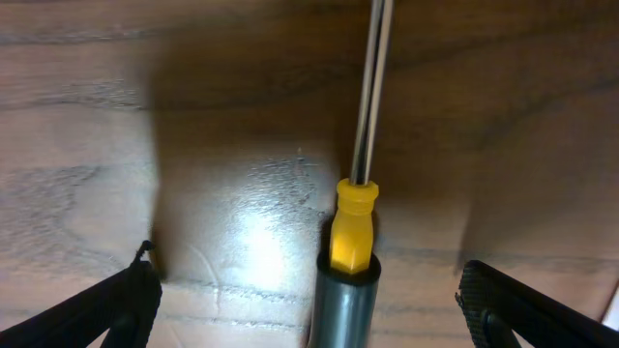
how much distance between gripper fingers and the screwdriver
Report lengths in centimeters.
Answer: 2.0
